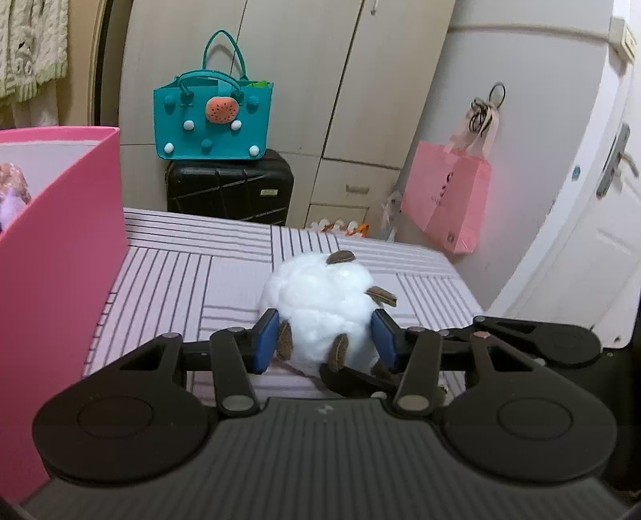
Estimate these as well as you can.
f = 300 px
[request] does the pink paper bag at (445, 199) sit closer to the lens than the striped tablecloth at (192, 272) does
Reply YES or NO.
[reply] NO
[request] Q: distance between the point at (359, 165) and the striped tablecloth at (192, 272)? (Unit: mm) A rough figure will do. Leave out the unit.
[reply] 912
[request] what is distance of the black suitcase at (229, 187) to the camera
(Unit: mm) A rough figure will do. Leave out the unit.
[reply] 718
[request] Estimate how far from the lens the teal bag at (212, 120) is. (Unit: mm) A rough figure will do. Leave out the unit.
[reply] 611
